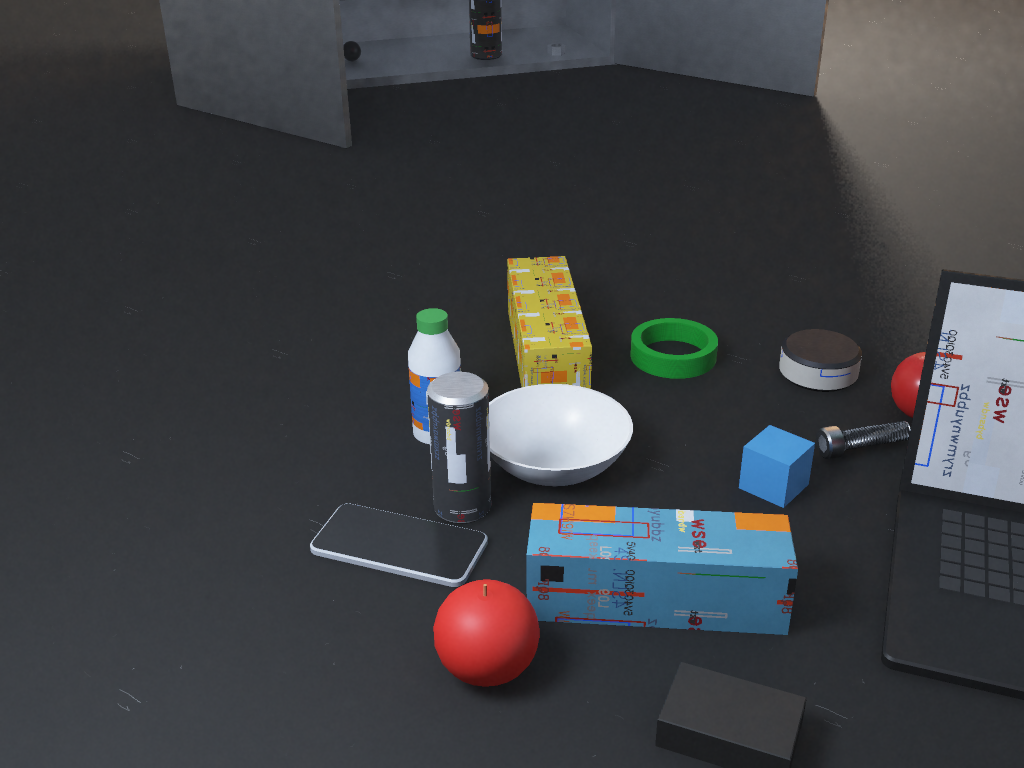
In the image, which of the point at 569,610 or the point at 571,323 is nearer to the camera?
the point at 569,610

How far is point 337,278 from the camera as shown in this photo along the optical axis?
1452 millimetres

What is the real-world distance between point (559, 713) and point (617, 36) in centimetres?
173.9

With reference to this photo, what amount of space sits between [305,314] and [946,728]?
86.5 centimetres

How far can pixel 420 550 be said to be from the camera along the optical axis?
96.9 centimetres

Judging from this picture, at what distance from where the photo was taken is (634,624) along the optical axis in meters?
0.90

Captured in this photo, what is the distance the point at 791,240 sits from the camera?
154.0 centimetres

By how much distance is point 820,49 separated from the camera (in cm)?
204.9

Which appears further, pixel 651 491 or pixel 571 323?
pixel 571 323

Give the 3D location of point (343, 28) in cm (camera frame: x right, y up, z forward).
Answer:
(-36.1, 76.1, 238.9)

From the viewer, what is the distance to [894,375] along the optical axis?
1145 mm

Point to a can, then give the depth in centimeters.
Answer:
(820, 360), 118.9 centimeters

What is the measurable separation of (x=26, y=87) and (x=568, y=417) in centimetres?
160.7

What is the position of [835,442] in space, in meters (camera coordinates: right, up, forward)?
(0.312, -0.056, 1.076)

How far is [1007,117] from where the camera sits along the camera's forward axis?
6.507 feet

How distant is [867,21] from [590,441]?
188.6 centimetres

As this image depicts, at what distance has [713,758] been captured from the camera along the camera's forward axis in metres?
0.78

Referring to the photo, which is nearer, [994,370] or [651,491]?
[994,370]
